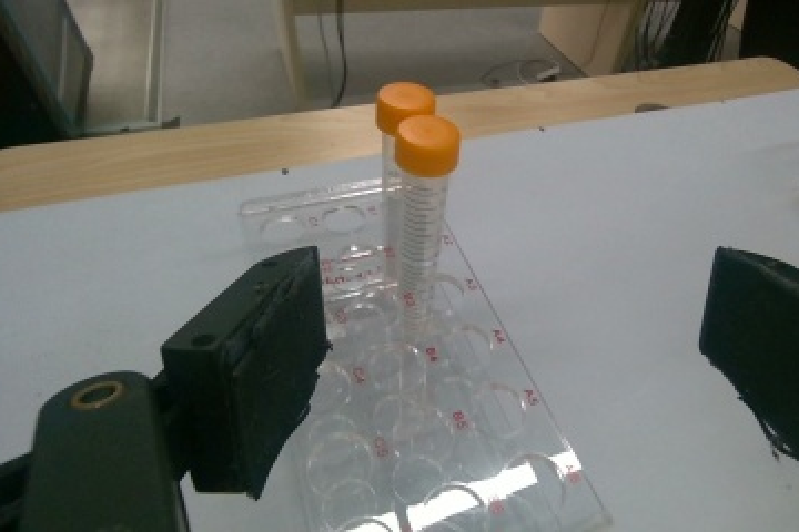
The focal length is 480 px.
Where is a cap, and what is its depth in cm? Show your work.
Location: (427, 136)
Edge pixels: (396, 146), (458, 146)
Size in the image = 458 − 396 = 62 px
Physical size ≈ 2.0 cm
Depth = focal length × physical size ÷ size in the image = 480 × 2.0 ÷ 62 = 15.5 cm
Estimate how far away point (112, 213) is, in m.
0.282
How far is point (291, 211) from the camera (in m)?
0.196
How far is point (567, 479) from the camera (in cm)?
13.5
